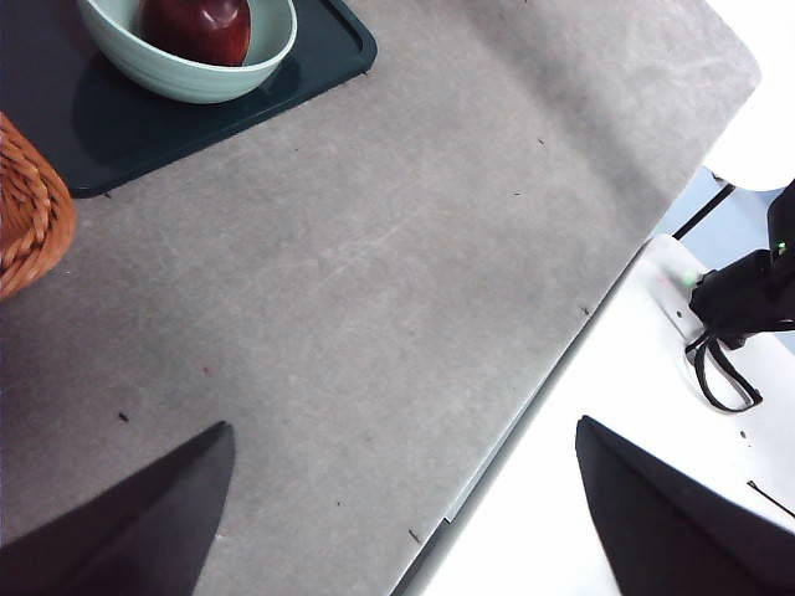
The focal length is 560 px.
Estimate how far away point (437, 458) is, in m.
0.331
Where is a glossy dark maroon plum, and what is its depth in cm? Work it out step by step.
Pixel: (208, 31)
Endpoints: (140, 32), (250, 32)
Span in the image = 250 - 140 = 110 px
True span ≈ 6.1 cm
Distance from the camera = focal length × true span / span in the image = 560 × 6.1 / 110 = 31.1 cm
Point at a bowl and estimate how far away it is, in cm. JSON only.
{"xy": [169, 75], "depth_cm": 30.4}
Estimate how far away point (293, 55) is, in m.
0.406
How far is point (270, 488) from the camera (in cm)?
28.4
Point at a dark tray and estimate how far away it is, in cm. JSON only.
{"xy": [103, 130], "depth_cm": 31.8}
